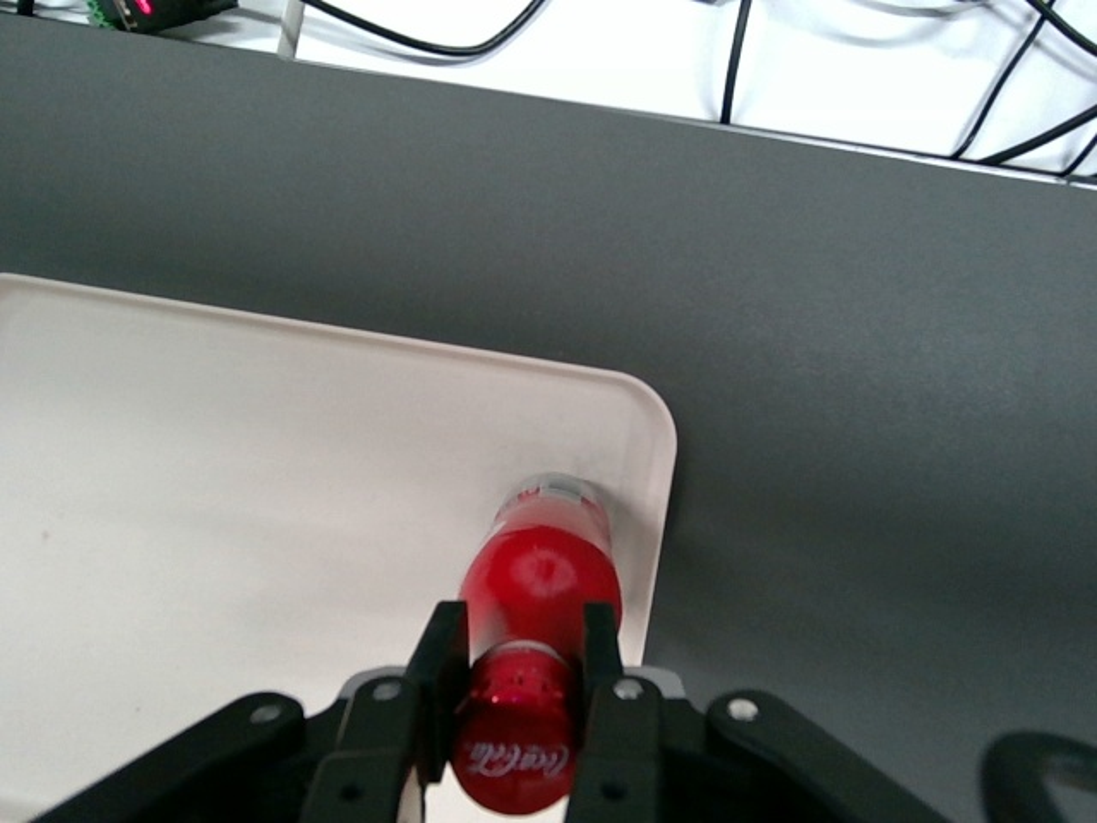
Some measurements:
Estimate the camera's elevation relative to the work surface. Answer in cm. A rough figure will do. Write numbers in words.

thirty-three centimetres

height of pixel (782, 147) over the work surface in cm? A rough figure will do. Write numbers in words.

zero centimetres

